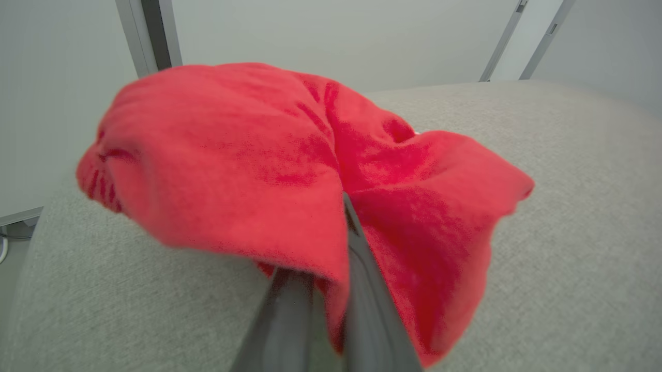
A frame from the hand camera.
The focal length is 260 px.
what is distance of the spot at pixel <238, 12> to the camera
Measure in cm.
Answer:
About 44.3 cm
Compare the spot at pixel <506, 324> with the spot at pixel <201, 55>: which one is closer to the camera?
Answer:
The spot at pixel <506, 324>
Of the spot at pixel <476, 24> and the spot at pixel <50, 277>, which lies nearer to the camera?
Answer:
The spot at pixel <50, 277>
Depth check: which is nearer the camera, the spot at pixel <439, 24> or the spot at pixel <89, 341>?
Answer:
The spot at pixel <89, 341>
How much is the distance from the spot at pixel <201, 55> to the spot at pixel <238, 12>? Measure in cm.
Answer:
About 10.1 cm
